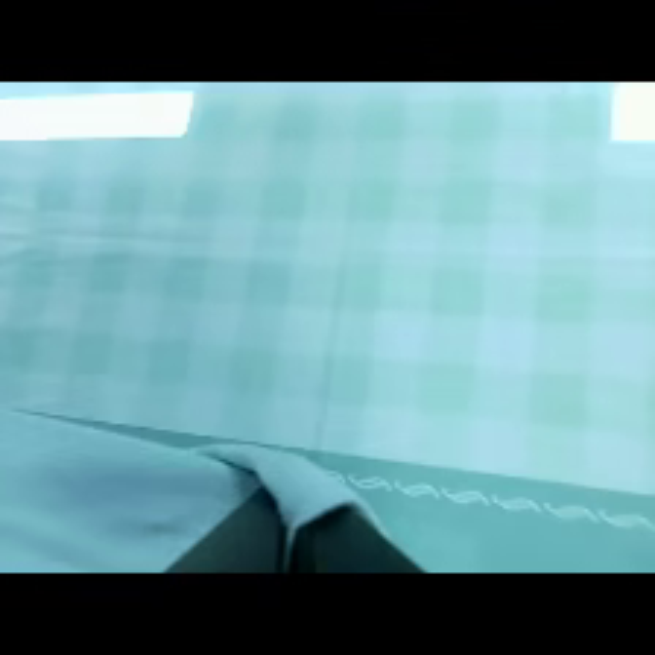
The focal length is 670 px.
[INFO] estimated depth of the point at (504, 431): 19.6 inches
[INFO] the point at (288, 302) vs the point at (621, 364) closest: the point at (621, 364)
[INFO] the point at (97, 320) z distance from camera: 23.5 inches
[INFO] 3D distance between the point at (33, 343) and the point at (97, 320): 2.7 inches
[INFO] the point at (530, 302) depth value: 20.6 inches
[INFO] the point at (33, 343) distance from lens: 24.1 inches
